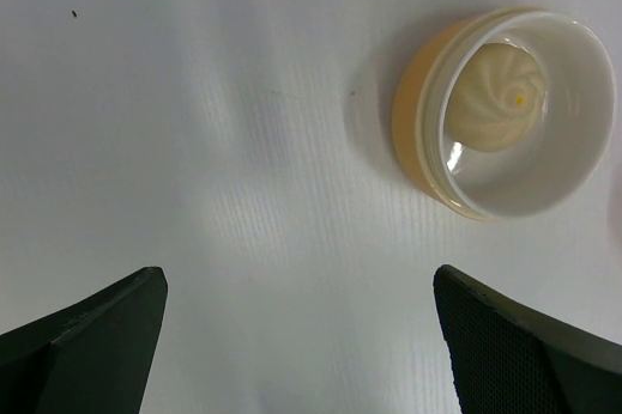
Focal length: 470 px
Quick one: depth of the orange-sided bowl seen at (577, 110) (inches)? Roughly 10.5 inches.
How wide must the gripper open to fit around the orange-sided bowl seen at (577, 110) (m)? Roughly 0.119 meters.
